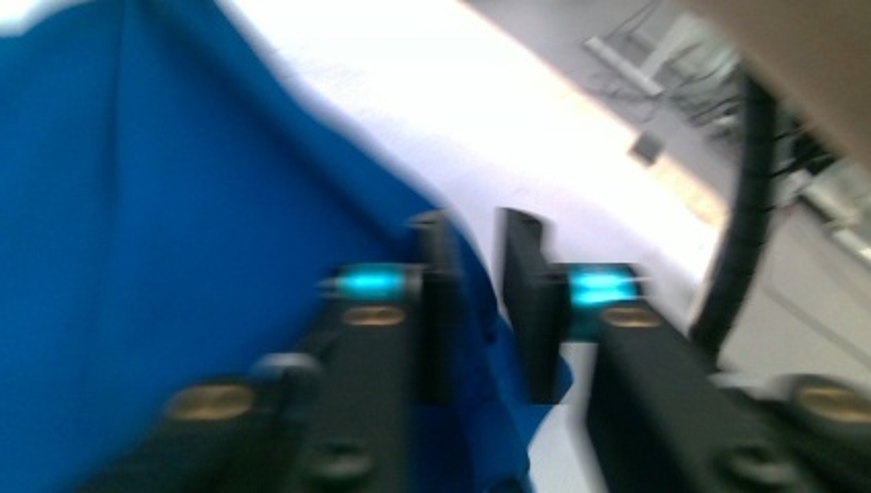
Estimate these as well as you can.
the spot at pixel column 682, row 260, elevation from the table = 0 millimetres
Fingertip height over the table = 50 millimetres
